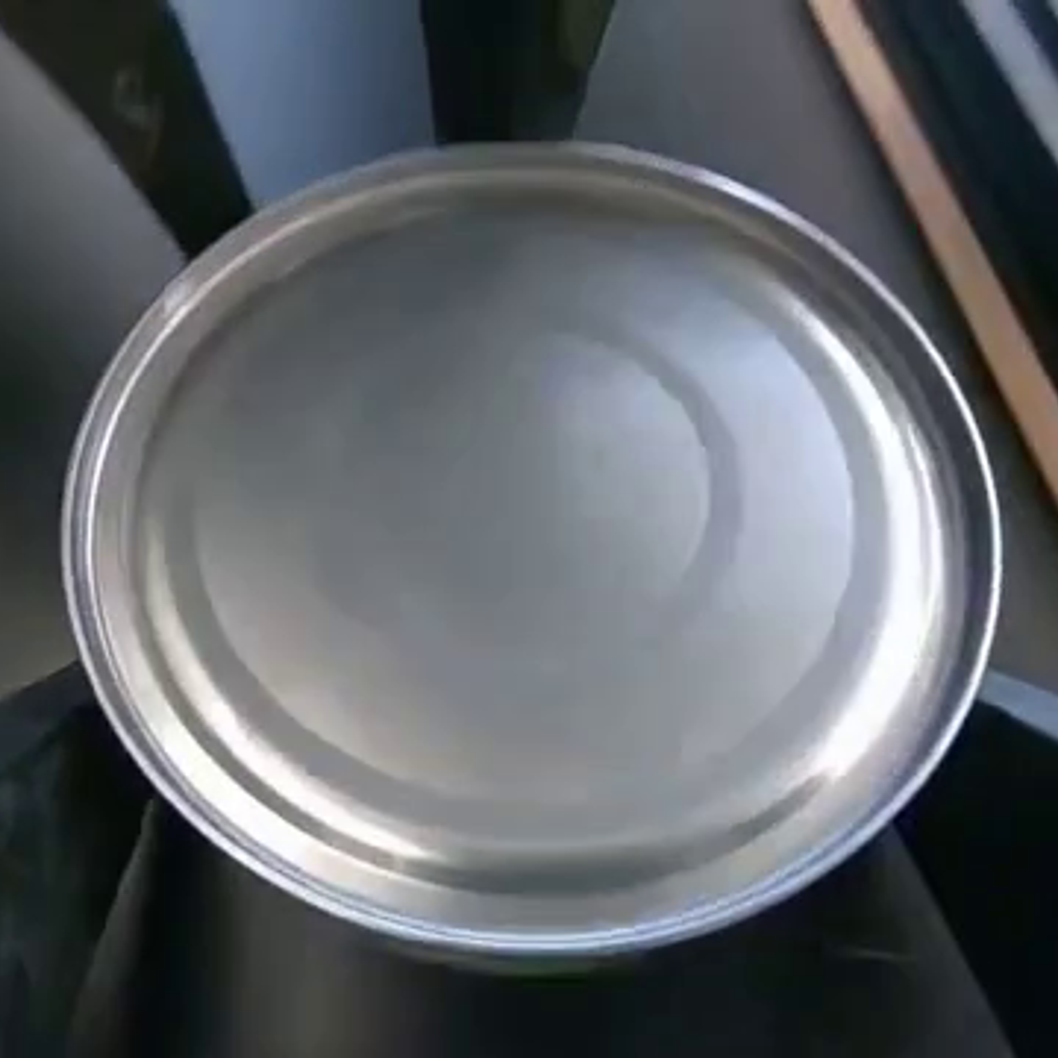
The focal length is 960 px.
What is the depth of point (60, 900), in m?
0.08
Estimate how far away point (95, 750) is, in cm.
8.7
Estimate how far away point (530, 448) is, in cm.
9.3
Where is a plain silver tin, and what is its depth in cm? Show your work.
Position in the image: (536, 542)
Endpoints: (69, 551), (997, 551)
Size in pixels = 997 - 69 = 928 px
True size ~ 8.6 cm
Distance = focal length * true size / size in pixels = 960 * 8.6 / 928 = 8.9 cm
